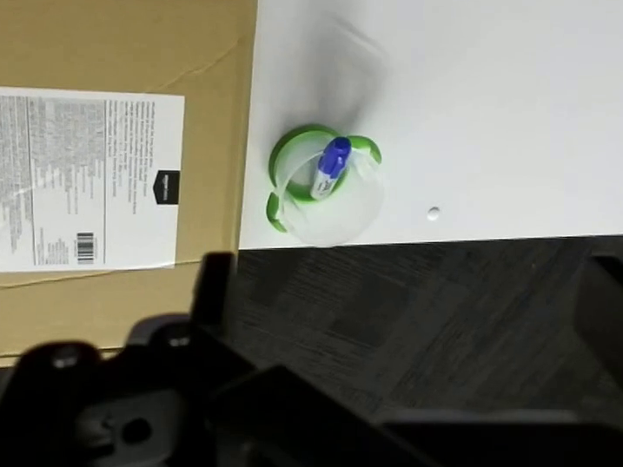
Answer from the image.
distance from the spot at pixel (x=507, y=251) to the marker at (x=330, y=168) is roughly 115cm
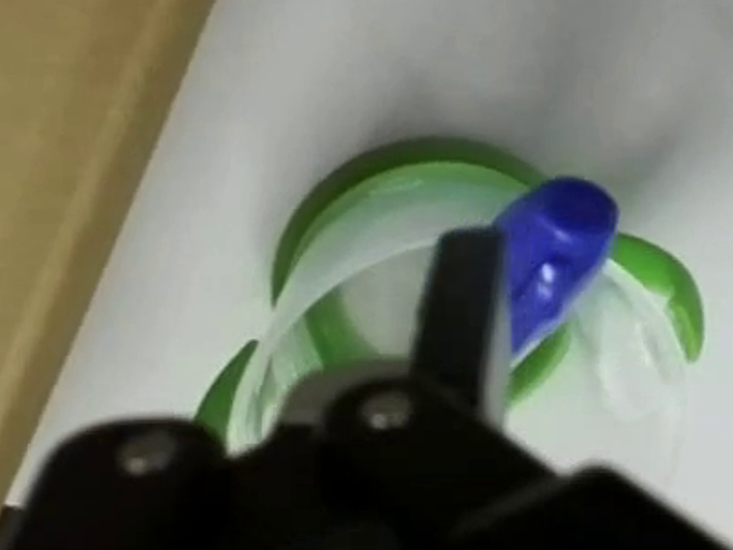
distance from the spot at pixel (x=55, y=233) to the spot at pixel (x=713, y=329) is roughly 18cm
